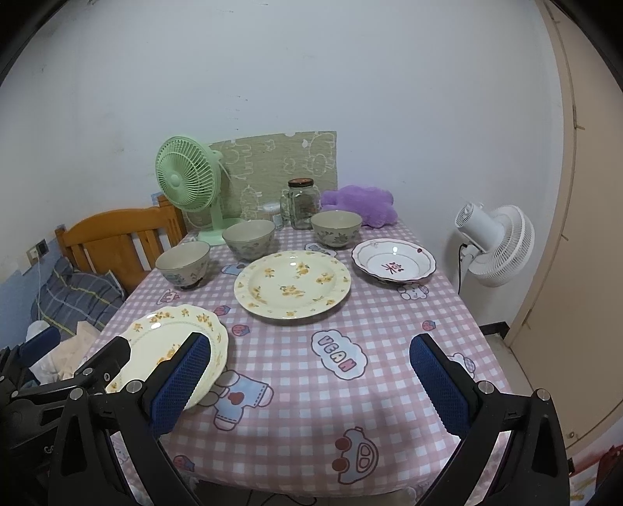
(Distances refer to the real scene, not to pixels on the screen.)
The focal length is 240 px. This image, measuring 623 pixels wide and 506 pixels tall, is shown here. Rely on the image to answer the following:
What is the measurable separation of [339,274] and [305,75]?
596 mm

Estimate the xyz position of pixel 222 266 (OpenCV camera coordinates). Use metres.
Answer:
(-0.206, -0.002, 0.541)

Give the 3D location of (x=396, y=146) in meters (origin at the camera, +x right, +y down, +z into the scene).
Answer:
(0.274, -0.378, 0.654)

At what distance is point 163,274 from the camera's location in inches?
16.19

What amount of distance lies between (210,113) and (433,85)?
72.1 cm

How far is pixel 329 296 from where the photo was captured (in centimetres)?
37.5

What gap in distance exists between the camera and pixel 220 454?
190 mm

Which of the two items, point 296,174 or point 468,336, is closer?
point 468,336

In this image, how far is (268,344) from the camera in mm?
337

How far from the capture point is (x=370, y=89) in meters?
0.562

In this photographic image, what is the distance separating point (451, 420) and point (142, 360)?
0.396 meters

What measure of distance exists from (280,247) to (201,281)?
214 millimetres

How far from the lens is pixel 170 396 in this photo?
6.8 centimetres

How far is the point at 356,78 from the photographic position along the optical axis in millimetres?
546

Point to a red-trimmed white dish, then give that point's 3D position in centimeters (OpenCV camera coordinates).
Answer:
(393, 265), at (17.9, -0.4, 49.1)

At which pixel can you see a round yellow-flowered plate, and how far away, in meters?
(292, 284), 0.454 meters

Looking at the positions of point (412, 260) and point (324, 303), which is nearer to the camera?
point (324, 303)

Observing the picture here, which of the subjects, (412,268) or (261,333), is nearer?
(261,333)

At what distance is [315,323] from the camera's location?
0.371 metres
